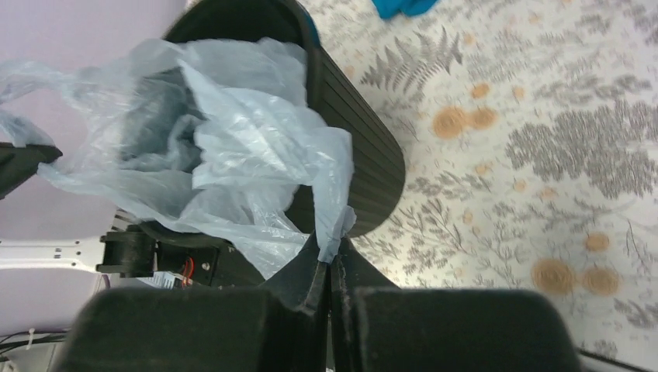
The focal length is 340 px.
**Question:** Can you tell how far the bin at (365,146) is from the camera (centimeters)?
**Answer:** ~32.9 centimeters

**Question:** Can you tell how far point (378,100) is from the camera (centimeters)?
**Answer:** ~50.9 centimeters

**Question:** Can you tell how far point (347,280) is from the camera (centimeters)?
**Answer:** ~8.4 centimeters

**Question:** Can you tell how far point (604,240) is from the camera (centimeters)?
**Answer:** ~33.9 centimeters

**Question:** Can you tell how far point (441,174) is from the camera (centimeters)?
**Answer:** ~43.7 centimeters

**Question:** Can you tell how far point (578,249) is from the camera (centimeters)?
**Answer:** ~34.8 centimeters

